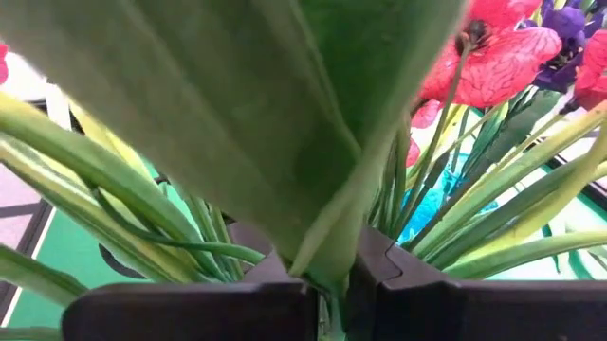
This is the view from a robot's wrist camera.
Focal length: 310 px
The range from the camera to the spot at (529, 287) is 35 millimeters.
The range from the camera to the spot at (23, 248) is 353 millimeters.
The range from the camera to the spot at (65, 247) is 357 millimeters.
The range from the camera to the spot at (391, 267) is 63 millimeters.
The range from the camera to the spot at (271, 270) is 62 millimeters.
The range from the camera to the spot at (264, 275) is 59 millimeters.
